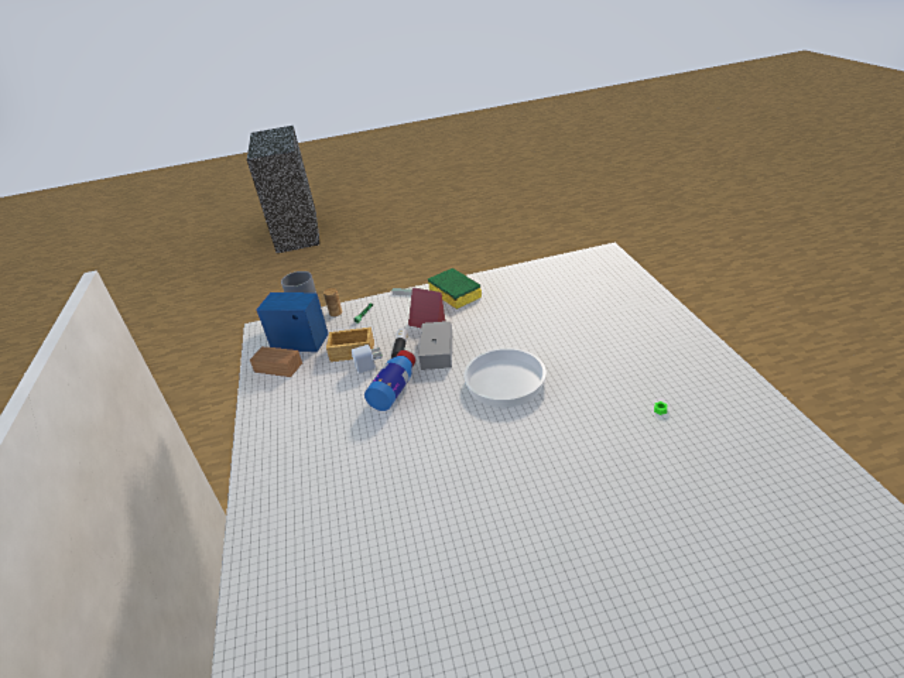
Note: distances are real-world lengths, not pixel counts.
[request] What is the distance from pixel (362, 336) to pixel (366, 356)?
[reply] about 8.2 centimetres
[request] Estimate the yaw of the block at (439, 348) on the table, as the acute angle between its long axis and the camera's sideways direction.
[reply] about 89 degrees
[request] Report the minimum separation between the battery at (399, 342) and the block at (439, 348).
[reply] about 2.6 centimetres
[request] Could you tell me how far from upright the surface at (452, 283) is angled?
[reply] about 90 degrees
